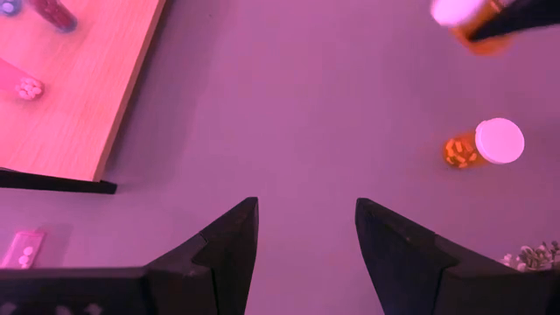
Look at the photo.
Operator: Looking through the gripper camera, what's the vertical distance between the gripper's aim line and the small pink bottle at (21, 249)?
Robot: down by 11.9 cm
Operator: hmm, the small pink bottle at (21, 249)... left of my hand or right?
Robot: left
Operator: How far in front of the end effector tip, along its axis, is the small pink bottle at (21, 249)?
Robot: 13.0 cm
